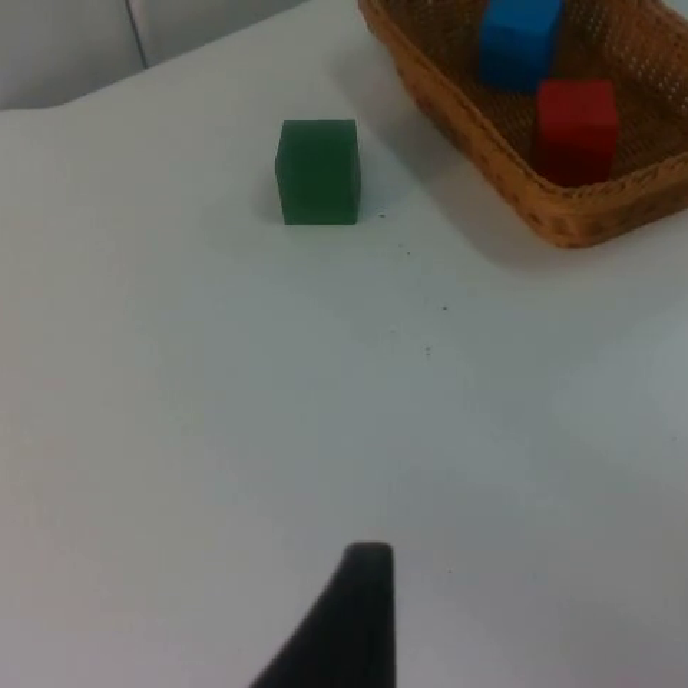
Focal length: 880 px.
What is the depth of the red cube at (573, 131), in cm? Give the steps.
Actual span ≈ 5.1 cm
Edges: (535, 131), (617, 133)
Span in pixels = sqrt((617 - 535)^2 + (133 - 131)^2) = 82 px
Distance from the camera = focal length * actual span / span in pixels = 880 * 5.1 / 82 = 54.7 cm
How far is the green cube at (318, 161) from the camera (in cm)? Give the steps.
Actual span ≈ 6.7 cm
Edges: (318, 121), (318, 224)
Span in pixels = 224 - 121 = 103 px
Distance from the camera = focal length * actual span / span in pixels = 880 * 6.7 / 103 = 57.2 cm
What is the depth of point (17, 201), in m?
0.618
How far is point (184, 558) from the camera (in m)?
0.437
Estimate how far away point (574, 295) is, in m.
0.546
